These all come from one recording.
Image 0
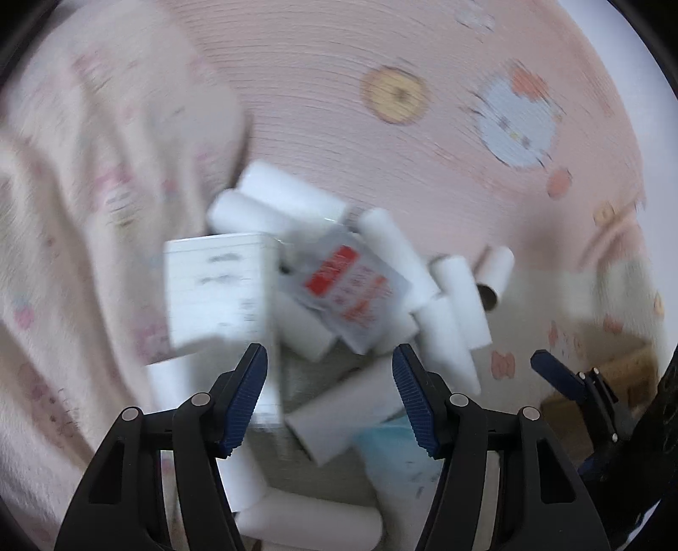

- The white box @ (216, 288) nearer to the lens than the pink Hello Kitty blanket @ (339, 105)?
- Yes
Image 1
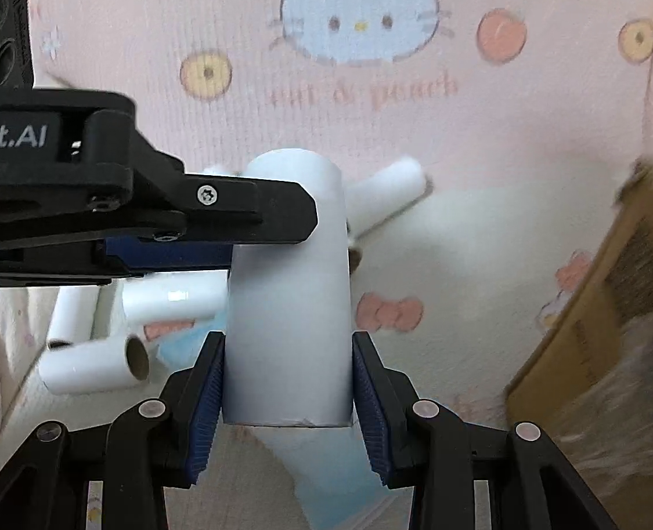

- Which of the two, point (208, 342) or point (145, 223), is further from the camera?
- Point (208, 342)
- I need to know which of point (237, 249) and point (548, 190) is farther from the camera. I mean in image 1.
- Point (548, 190)
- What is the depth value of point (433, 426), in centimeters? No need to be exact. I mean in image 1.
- 7 cm
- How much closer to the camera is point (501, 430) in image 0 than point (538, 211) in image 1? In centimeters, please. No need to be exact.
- 27 cm
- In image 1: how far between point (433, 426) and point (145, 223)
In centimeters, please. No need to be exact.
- 8 cm
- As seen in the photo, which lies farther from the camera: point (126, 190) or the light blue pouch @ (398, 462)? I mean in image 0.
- The light blue pouch @ (398, 462)
